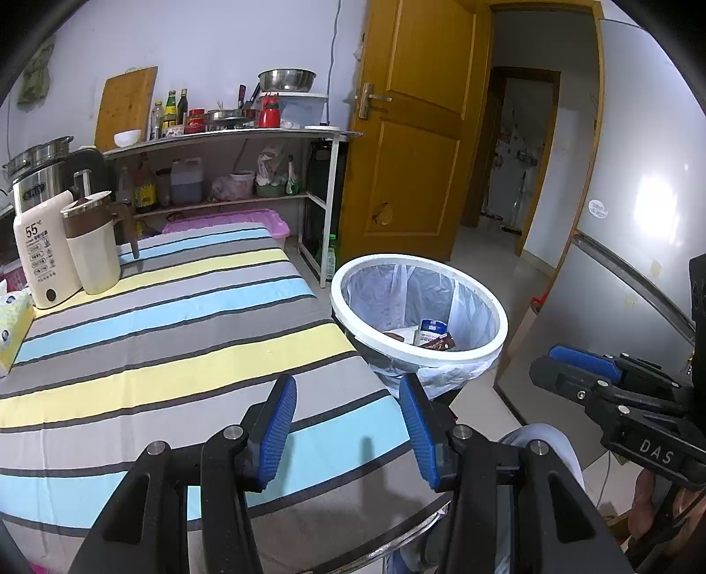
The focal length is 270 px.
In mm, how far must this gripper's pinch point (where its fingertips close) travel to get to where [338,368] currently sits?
110

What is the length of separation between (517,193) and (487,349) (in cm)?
368.8

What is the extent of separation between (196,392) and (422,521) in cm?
19.6

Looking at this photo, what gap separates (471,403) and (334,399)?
2.602 ft

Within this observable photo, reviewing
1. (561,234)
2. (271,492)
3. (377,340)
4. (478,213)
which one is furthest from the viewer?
(478,213)

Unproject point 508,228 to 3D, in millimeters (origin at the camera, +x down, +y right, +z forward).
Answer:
(-997, 2014, 2884)

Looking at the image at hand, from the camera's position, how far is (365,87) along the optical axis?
0.90 metres

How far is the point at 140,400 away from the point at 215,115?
40.06 inches

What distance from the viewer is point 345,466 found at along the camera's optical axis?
6.36 inches

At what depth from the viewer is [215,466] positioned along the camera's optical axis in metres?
0.06

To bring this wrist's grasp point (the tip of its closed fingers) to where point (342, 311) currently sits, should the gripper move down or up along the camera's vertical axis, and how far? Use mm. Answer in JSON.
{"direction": "up", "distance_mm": 32}

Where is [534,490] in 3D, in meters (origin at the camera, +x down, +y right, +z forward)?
(0.049, 0.050, 0.047)

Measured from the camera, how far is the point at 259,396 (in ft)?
0.66

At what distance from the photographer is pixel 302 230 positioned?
5.007ft

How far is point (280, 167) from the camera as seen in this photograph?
1137 millimetres

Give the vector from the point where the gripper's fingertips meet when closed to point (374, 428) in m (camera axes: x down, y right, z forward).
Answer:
(0.056, 0.019, 0.060)

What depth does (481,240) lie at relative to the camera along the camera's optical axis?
7.846 ft

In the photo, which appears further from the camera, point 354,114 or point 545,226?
point 545,226

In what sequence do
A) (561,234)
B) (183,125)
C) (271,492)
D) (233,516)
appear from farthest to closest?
(561,234) → (183,125) → (271,492) → (233,516)

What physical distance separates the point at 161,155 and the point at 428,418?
4.695 feet

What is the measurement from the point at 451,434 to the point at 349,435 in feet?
0.41

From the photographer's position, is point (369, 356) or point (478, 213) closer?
point (369, 356)

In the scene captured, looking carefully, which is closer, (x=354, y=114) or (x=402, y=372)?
(x=402, y=372)

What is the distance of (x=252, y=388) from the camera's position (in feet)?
0.67

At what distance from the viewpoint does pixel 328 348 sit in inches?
10.15

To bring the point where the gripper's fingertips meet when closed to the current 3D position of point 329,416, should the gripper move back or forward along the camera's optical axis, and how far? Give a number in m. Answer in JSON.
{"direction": "forward", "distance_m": 0.066}

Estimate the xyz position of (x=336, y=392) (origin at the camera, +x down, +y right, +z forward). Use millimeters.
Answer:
(69, -11, 216)
